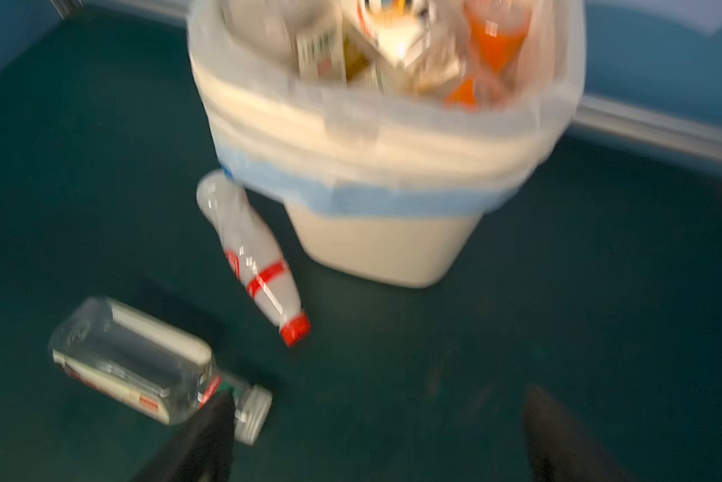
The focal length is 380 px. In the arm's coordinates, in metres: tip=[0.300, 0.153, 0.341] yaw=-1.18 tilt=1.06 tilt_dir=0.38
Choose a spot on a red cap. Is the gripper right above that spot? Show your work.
Red cap: at (296, 328)
Spot straight below the gripper: (364, 456)
Gap right in the image ≈ -0.073 m
Gap up in the image ≈ 0.107 m
Image right, in the arm's axes = (cos(yaw), sin(yaw)) = (cos(-1.18), sin(-1.18)) = (0.381, -0.925)
Image up, in the arm's axes = (-sin(yaw), cos(yaw)) = (0.925, 0.381)
Move = gap right × image right + gap up × image up = -0.073 × (0.381, -0.925) + 0.107 × (0.925, 0.381) = (0.071, 0.108) m
New position = tip + move = (0.300, 0.153) + (0.071, 0.108) = (0.371, 0.261) m
Length of the move = √(0.071² + 0.108²) = 0.129 m
Lined up (within 0.02 m)? 0.129 ≥ 0.02, so no
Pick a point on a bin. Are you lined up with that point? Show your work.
Bin: at (387, 172)
Spot straight below the gripper: (364, 456)
Gap right in the image ≈ 0.012 m
Gap up in the image ≈ 0.129 m
Image right, in the arm's axes = (cos(yaw), sin(yaw)) = (cos(-1.18), sin(-1.18)) = (0.381, -0.925)
Image up, in the arm's axes = (-sin(yaw), cos(yaw)) = (0.925, 0.381)
Move = gap right × image right + gap up × image up = 0.012 × (0.381, -0.925) + 0.129 × (0.925, 0.381) = (0.124, 0.038) m
New position = tip + move = (0.300, 0.153) + (0.124, 0.038) = (0.424, 0.191) m
Length of the move = √(0.124² + 0.038²) = 0.130 m
Lined up (within 0.02 m)? 0.130 ≥ 0.02, so no
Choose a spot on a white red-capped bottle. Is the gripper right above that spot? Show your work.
White red-capped bottle: at (255, 257)
Spot straight below the gripper: (364, 456)
Gap right in the image ≈ -0.123 m
Gap up in the image ≈ 0.174 m
Image right, in the arm's axes = (cos(yaw), sin(yaw)) = (cos(-1.18), sin(-1.18)) = (0.381, -0.925)
Image up, in the arm's axes = (-sin(yaw), cos(yaw)) = (0.925, 0.381)
Move = gap right × image right + gap up × image up = -0.123 × (0.381, -0.925) + 0.174 × (0.925, 0.381) = (0.114, 0.180) m
New position = tip + move = (0.300, 0.153) + (0.114, 0.180) = (0.414, 0.333) m
Length of the move = √(0.114² + 0.180²) = 0.213 m
Lined up (within 0.02 m)? 0.213 ≥ 0.02, so no
